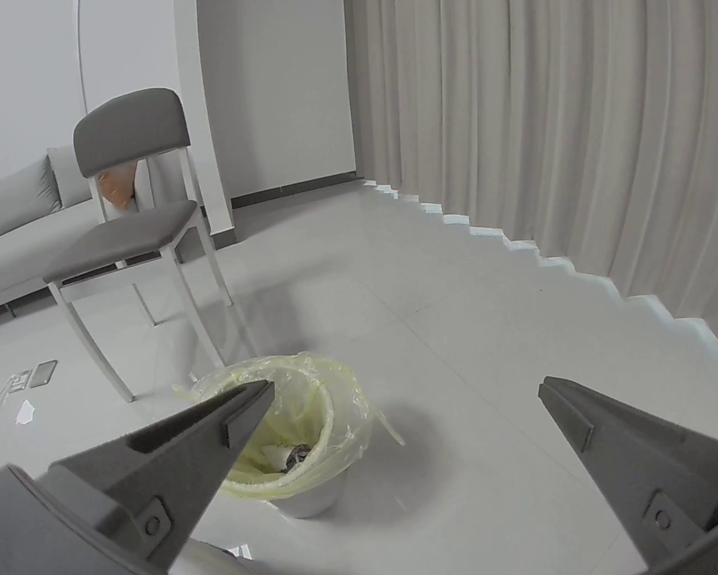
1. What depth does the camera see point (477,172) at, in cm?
Point (477,172) sits about 122 centimeters away.
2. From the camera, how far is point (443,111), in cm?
123 centimeters from the camera.
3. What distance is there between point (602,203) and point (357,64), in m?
They're about 2.01 meters apart.
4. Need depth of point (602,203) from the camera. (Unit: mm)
Its depth is about 747 millimeters.
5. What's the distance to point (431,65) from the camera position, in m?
It's roughly 1.24 meters from the lens.
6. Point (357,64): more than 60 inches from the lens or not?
Yes.
